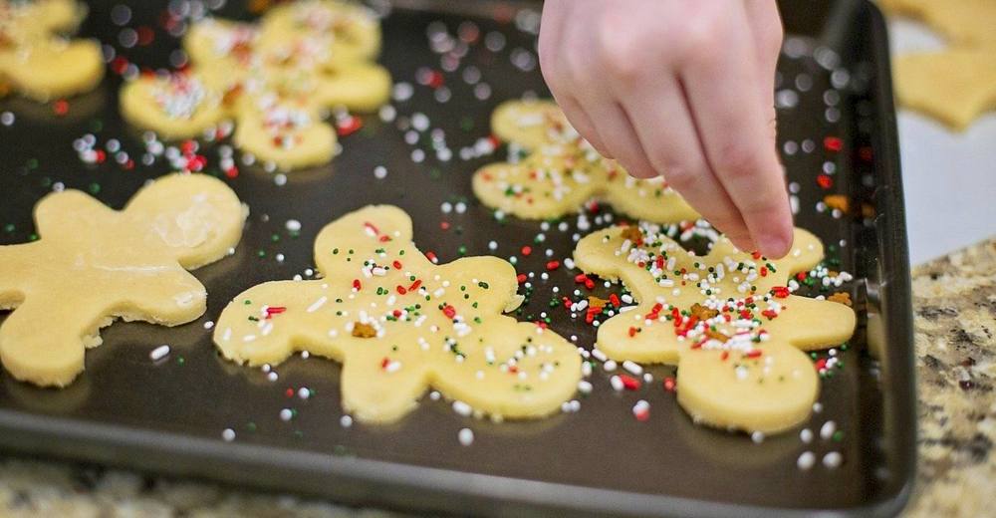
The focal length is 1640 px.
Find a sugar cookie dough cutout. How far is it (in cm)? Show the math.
Pixel: (402, 325)
Opposite edges: (244, 292), (579, 367)
Span in the image = √((579 - 244)² + (367 - 292)²) = 343 px
True span ≈ 8.5 cm
Depth = focal length · true span / span in the image = 1640 · 8.5 / 343 = 40.6 cm
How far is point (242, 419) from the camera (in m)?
0.386
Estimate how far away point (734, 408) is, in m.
0.381
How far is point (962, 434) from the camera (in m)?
0.394
